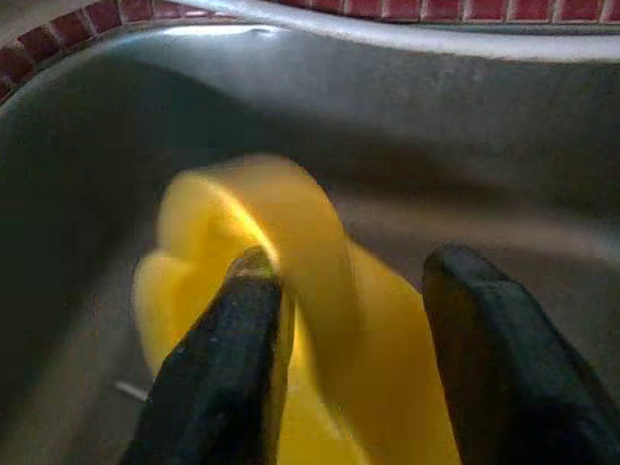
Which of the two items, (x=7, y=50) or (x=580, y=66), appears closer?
(x=580, y=66)

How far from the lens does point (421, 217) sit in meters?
0.293

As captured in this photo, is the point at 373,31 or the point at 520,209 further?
the point at 520,209

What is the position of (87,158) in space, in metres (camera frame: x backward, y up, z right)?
(-0.273, 0.044, -0.133)

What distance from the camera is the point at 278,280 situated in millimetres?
82

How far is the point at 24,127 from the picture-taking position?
24.1cm

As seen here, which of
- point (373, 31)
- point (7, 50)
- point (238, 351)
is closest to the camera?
point (238, 351)

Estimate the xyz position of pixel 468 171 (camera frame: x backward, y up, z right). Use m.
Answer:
(-0.252, 0.034, 0.088)

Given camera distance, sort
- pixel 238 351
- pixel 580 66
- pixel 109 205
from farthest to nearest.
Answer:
pixel 109 205, pixel 580 66, pixel 238 351

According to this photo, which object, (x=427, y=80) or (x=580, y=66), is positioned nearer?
(x=580, y=66)

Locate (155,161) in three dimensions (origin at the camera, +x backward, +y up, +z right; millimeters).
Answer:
(-298, 46, -101)

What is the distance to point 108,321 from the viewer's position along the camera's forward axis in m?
0.299

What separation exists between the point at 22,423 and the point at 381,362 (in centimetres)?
25.1

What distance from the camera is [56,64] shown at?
0.805 ft

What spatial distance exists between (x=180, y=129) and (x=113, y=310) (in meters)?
0.127

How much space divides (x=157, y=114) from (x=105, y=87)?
32mm

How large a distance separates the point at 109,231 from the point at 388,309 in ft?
0.815

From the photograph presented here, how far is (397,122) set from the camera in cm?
23.9

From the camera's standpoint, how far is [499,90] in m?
0.203

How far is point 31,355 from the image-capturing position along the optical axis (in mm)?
265

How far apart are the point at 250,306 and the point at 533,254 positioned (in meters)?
0.255

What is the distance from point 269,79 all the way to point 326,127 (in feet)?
0.133

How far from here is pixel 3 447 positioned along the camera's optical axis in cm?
25.1
